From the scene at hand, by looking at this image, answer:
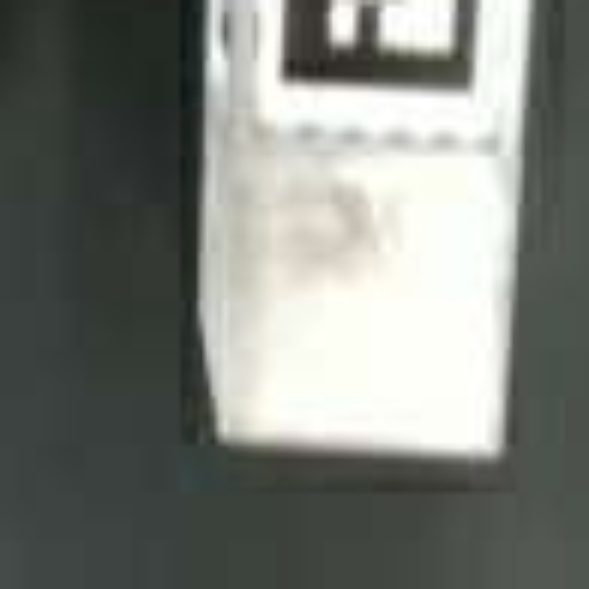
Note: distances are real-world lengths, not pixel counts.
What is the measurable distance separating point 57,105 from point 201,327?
0.026 metres

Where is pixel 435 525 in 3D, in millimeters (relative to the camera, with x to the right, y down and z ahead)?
(20, 18, 138)

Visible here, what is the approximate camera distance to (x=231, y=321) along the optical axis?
98 mm

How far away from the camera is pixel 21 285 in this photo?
123 mm

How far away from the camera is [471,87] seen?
99 mm

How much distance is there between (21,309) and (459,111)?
6.0 centimetres

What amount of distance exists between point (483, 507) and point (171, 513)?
44 millimetres

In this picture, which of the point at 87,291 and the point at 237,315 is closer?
the point at 237,315

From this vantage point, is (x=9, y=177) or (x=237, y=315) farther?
(x=9, y=177)

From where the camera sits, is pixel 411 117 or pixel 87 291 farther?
pixel 87 291

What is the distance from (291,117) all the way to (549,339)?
56 mm

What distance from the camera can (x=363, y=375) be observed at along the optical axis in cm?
10.1

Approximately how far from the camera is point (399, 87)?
0.098 m

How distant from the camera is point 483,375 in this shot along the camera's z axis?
0.103m

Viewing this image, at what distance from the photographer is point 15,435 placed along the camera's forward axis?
0.126m

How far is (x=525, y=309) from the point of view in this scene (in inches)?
5.37

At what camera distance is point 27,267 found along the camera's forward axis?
123 millimetres

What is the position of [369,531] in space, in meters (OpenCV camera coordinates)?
(0.011, 0.019, 0.136)

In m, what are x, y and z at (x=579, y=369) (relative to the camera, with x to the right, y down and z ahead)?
(0.040, 0.006, 0.139)

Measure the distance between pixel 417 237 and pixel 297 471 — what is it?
0.040 metres
